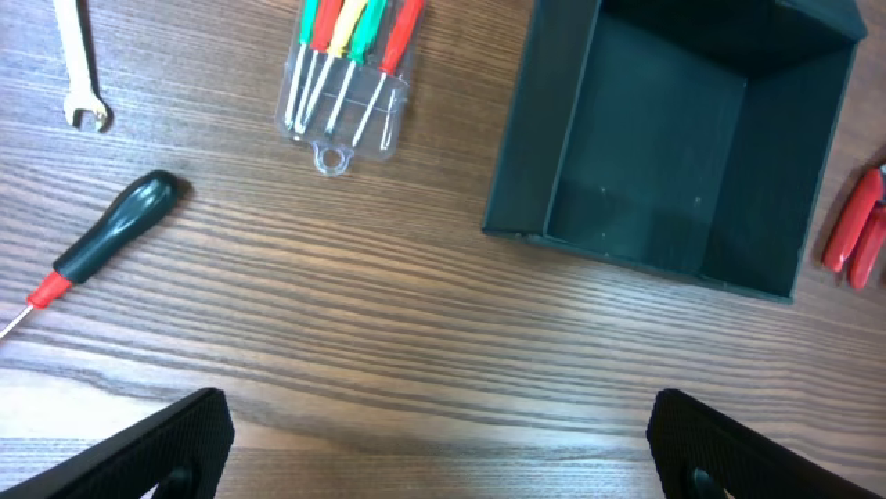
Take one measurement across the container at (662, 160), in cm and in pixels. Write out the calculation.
Physical size ≈ 21.0 cm
Opposite edges: (518, 80), (826, 154)
Apparent size = √((826 − 518)² + (154 − 80)²) = 317 px
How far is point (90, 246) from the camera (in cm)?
23.8
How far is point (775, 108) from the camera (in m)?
0.34
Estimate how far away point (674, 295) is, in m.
0.37
